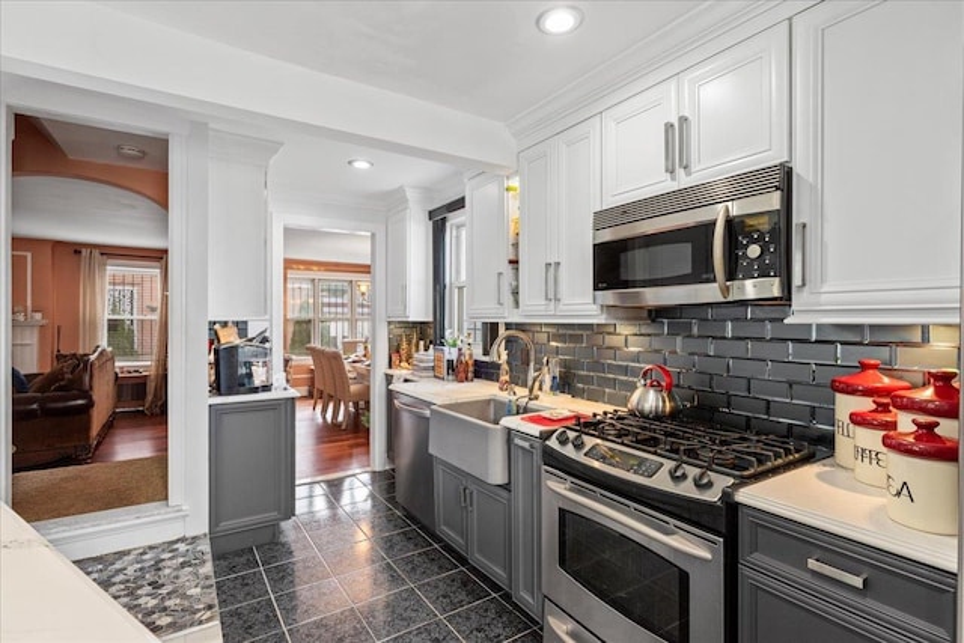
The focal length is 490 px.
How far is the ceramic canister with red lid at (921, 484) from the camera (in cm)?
111.4
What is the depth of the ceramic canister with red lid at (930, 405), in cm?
123.0
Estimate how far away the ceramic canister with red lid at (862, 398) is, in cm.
152.4
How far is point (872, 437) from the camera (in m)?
1.38
